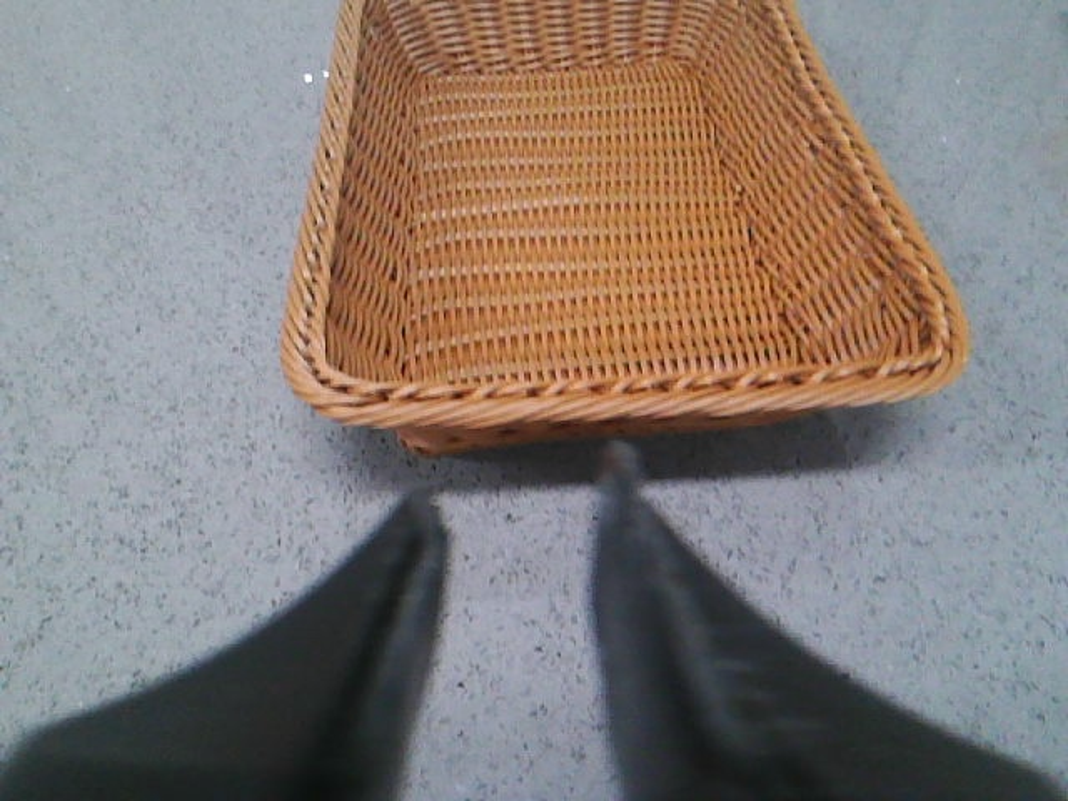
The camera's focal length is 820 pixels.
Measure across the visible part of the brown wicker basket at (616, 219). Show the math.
Actual size: about 24.3 cm
Opposite edges: (302, 226), (918, 226)
Apparent size = 918 - 302 = 616 px
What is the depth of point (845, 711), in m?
0.069
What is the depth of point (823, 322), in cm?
34.6
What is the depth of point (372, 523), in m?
0.313
